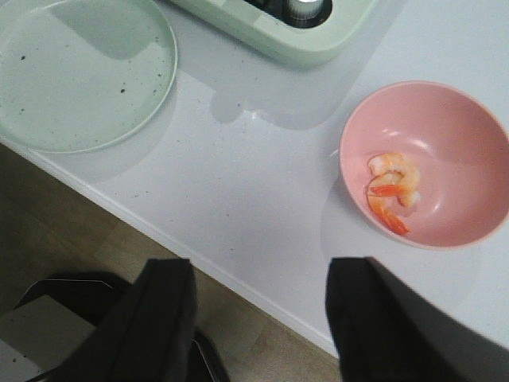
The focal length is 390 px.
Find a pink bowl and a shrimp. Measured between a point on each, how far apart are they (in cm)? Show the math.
Pink bowl: at (477, 127), depth ~ 31.8 cm
Shrimp: at (390, 189), depth ~ 32.8 cm
Gap across the image ~ 8.2 cm
Depth gap = 32.8 - 31.8 = 1.0 cm
Total distance = sqrt(gap across the image**2 + depth gap**2) = sqrt(8.2**2 + 1.0**2) = 8.3 cm
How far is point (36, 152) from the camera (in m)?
0.341
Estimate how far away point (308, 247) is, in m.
0.331
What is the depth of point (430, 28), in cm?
40.3
